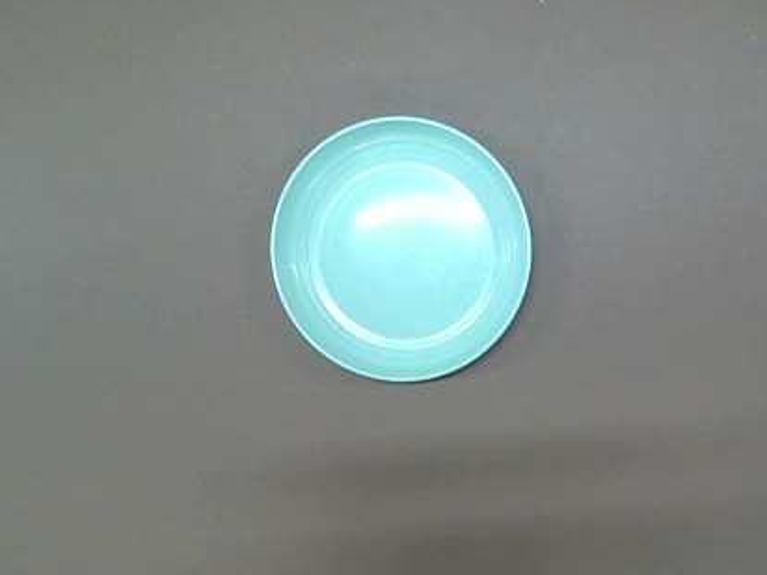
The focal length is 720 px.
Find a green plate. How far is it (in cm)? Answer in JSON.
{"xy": [401, 248], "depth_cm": 56.1}
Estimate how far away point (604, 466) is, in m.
0.588
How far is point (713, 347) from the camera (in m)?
0.573
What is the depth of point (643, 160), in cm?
55.3
